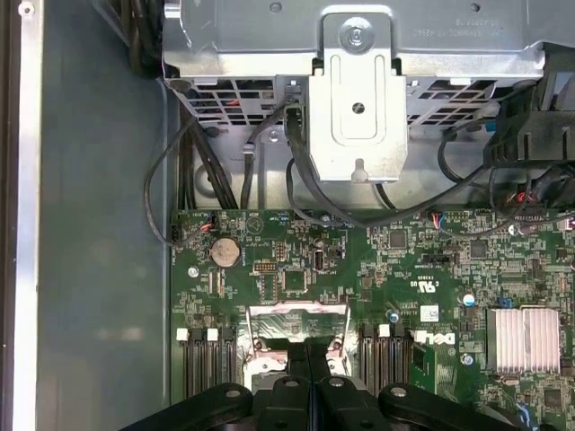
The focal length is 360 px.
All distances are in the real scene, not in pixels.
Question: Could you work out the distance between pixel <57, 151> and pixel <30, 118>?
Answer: 2.2 cm

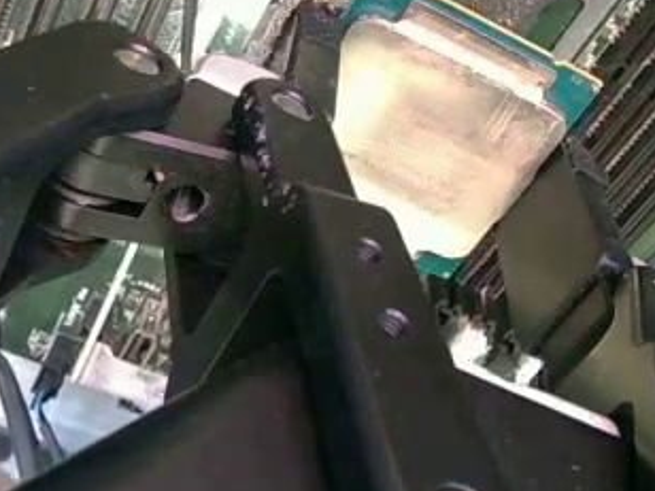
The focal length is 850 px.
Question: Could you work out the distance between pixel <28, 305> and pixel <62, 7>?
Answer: 9.3 cm

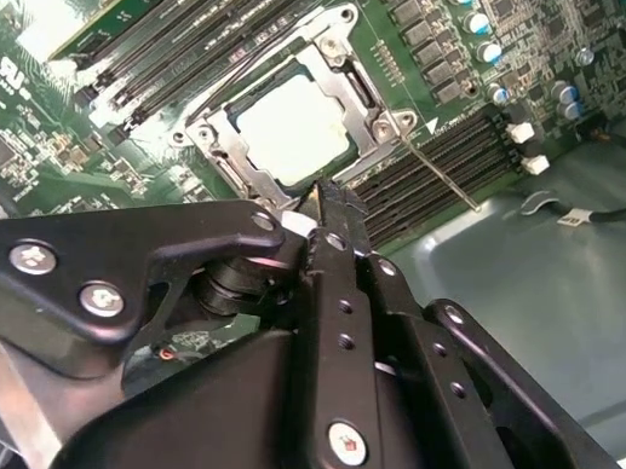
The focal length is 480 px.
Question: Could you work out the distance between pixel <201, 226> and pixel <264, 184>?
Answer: 13.9 cm

